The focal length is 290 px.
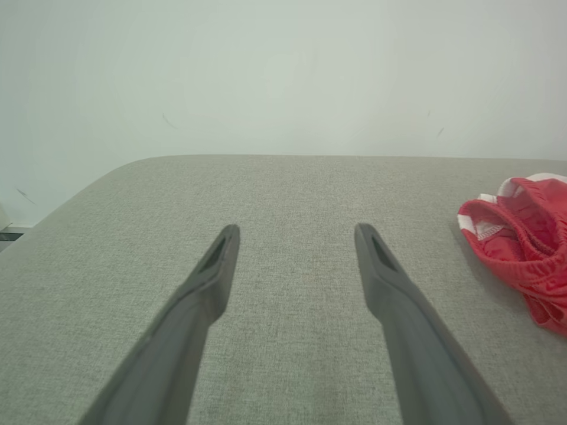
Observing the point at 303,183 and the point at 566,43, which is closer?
the point at 303,183

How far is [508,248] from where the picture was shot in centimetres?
22.2

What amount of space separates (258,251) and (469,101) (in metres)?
0.570

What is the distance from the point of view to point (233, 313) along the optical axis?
0.211 m

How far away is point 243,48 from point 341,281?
0.518 metres

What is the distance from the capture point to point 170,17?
0.548 metres

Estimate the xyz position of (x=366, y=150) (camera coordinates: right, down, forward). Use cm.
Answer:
(18.6, -14.0, 64.1)

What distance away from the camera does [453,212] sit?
29.4 cm

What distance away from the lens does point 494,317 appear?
0.194 metres

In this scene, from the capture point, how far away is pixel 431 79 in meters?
0.559

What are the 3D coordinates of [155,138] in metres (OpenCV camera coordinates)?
(-0.291, -0.168, 0.663)

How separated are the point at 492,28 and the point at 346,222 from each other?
20.47 inches

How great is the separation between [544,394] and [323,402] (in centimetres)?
13.4

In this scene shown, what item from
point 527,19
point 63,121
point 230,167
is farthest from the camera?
point 63,121

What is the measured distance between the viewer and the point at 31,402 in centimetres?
16.9

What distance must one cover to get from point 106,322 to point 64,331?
3.1 centimetres

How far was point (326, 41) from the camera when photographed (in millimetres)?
547

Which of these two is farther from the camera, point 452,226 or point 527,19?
point 527,19

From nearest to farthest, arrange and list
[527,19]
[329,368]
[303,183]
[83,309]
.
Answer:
[329,368], [83,309], [303,183], [527,19]

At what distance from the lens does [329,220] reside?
0.961 ft

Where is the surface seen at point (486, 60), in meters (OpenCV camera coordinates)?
(0.390, -0.293, 0.532)

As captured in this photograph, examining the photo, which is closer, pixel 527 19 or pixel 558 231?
pixel 558 231

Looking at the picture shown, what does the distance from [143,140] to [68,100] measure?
17.3cm
